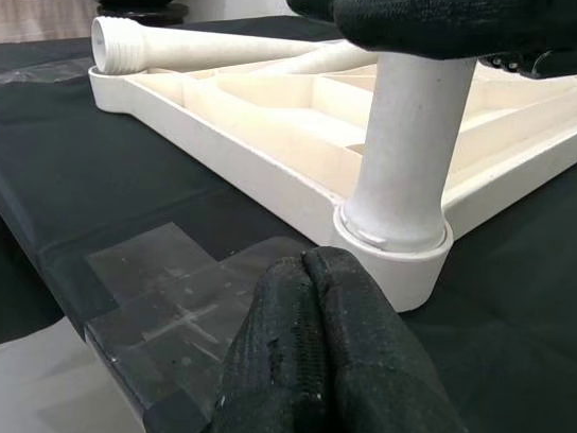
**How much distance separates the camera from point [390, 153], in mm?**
154 mm

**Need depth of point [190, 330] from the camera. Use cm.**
17.2 cm

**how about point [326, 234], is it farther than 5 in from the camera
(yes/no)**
yes

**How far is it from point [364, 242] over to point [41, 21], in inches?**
55.6 in

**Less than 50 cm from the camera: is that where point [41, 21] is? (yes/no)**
no

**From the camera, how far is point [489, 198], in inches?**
9.1 in

